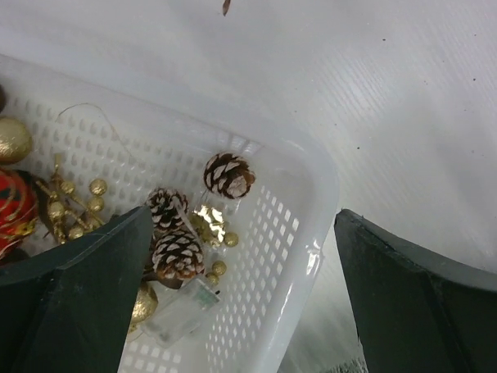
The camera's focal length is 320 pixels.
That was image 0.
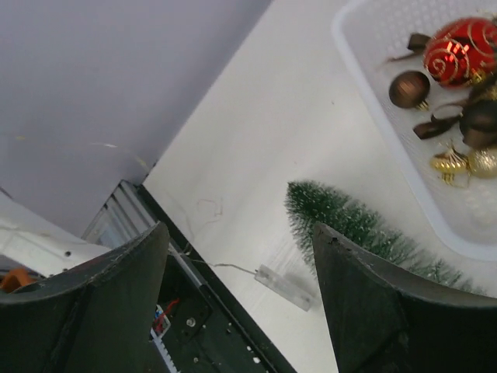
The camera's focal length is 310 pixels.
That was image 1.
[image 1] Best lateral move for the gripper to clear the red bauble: left.
